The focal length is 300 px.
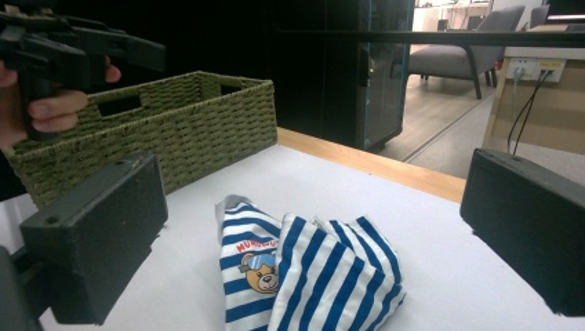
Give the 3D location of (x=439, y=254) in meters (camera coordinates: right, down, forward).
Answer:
(0.153, 0.093, 0.310)

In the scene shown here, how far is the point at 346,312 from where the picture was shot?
8.69 inches

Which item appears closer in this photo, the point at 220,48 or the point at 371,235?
the point at 371,235

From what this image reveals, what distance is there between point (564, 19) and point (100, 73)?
1.872 m

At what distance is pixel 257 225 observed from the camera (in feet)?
0.872

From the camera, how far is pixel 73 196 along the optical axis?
0.222 ft

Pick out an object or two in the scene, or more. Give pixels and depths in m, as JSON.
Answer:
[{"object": "garment", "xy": [311, 275], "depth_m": 0.227}]

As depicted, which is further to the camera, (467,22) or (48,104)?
(467,22)

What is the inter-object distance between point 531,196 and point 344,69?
1.539m

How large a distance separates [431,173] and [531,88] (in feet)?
3.503

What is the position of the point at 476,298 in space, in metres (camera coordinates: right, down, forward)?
(0.162, 0.117, 0.261)

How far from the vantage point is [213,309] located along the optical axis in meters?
0.272

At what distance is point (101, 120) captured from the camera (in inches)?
22.60

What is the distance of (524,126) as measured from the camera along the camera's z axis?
4.126 ft

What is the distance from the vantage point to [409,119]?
2596 millimetres

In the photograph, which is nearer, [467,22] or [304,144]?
[304,144]

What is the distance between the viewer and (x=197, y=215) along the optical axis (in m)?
0.400

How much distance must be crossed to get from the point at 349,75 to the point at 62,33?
4.638 feet
